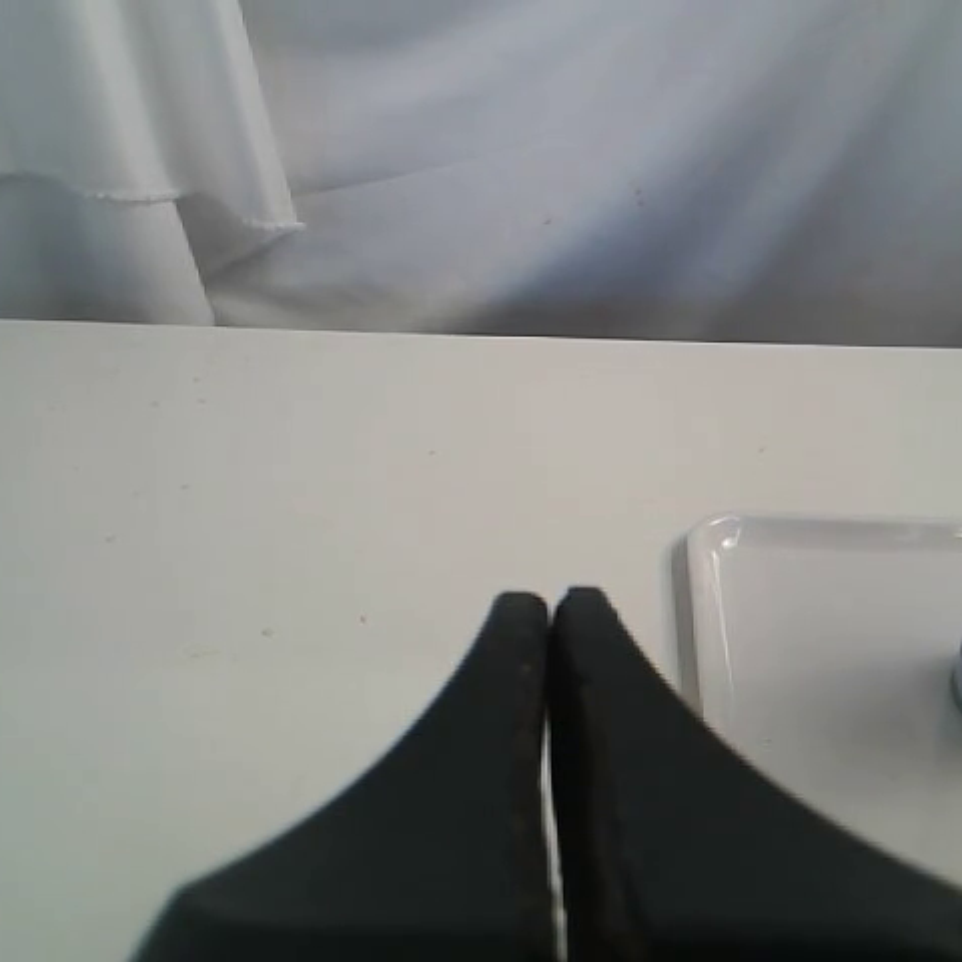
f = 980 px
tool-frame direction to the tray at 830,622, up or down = down
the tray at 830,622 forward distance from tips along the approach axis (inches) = 11
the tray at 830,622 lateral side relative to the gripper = right
